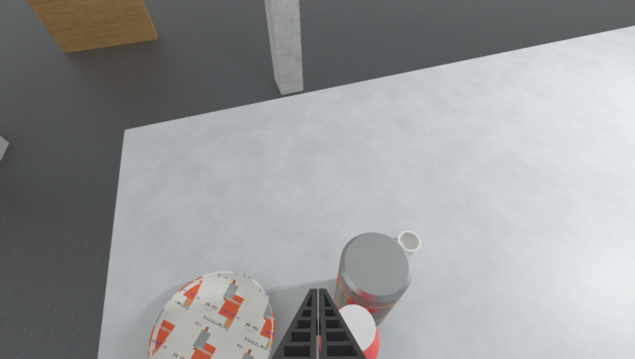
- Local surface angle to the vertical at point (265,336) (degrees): 63
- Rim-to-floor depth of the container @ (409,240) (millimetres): 12
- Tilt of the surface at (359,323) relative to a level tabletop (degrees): 0
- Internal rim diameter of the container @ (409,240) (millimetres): 27
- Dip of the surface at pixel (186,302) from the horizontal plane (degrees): 24
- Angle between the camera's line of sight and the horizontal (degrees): 51
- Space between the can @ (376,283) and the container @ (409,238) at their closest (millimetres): 55
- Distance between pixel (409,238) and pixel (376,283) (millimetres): 175
